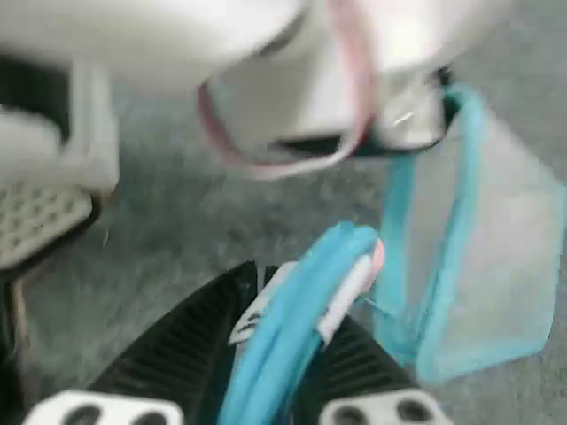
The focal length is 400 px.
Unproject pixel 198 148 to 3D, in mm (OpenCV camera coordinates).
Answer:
(-59, -41, 252)

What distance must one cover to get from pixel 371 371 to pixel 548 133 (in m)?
0.348

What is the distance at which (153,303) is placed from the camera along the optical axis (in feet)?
0.755

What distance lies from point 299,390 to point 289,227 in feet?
0.575

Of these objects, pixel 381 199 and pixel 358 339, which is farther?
pixel 381 199

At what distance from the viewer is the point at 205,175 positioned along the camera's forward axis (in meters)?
0.250

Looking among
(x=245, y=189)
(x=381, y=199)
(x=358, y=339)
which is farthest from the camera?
(x=381, y=199)

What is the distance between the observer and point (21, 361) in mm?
208

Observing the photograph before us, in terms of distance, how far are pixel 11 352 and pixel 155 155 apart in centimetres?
13.0

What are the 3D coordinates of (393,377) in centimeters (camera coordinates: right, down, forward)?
(2.2, 3.5, 8.6)

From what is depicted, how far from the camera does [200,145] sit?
25.2 centimetres

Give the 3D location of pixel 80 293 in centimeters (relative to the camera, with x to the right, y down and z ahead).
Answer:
(-11.7, 4.4, 22.1)

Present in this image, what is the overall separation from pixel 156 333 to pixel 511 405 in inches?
11.68

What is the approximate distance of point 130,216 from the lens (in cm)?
23.4

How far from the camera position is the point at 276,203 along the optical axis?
260 mm

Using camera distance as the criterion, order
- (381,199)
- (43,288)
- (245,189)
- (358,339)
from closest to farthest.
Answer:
(358,339), (43,288), (245,189), (381,199)

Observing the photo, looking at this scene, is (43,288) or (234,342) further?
(43,288)

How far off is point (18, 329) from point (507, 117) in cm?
37.6

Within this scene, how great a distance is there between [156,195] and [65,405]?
7.10 inches

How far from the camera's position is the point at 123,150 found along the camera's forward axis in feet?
0.784

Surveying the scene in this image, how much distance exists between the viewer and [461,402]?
0.278 metres

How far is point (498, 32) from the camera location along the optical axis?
0.352m

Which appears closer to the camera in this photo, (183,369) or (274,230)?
(183,369)
